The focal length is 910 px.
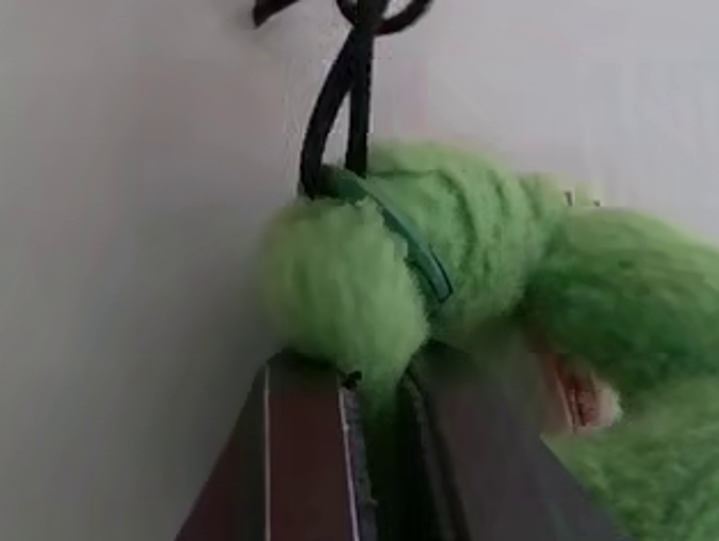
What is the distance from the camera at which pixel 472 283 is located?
0.101 m

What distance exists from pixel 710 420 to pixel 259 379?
0.048 metres

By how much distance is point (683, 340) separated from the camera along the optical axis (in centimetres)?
9.9

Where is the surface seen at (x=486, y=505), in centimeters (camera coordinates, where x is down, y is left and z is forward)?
(1.7, -0.9, 6.7)

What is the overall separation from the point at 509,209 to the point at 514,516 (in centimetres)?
4.5

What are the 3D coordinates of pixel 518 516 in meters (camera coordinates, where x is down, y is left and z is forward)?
(0.018, -0.012, 0.067)

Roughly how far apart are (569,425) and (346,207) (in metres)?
0.039

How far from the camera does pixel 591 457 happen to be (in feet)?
0.315

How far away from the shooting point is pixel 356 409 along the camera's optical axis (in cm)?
7.9

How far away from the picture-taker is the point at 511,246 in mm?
104

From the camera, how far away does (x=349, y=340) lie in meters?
0.083

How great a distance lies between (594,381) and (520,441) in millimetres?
38

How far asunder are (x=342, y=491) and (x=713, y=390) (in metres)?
0.048

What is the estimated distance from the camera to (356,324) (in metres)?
0.083

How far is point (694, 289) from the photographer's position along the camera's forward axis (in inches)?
3.97

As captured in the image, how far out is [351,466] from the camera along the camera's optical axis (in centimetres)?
7.0

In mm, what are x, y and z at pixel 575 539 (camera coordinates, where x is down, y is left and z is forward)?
(20, -16, 67)
